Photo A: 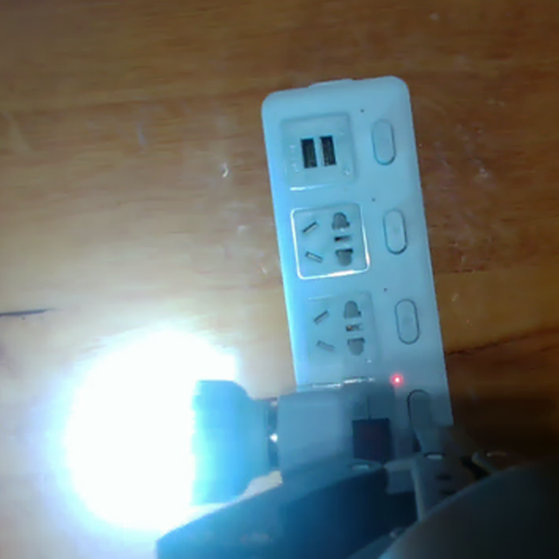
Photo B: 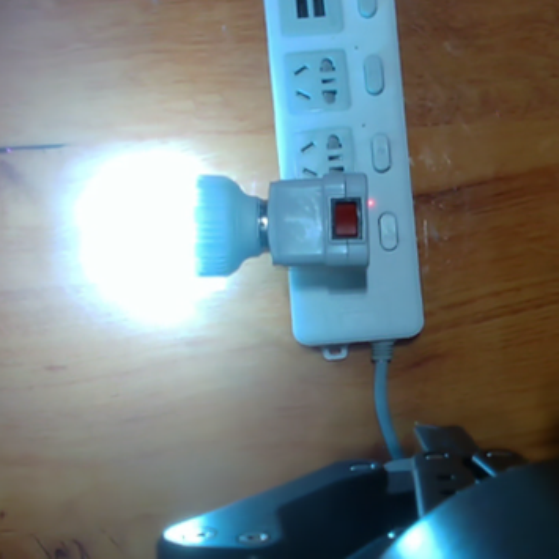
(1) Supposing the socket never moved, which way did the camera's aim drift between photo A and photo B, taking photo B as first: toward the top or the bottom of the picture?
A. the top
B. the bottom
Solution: A
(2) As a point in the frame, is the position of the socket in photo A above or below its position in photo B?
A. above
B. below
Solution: B
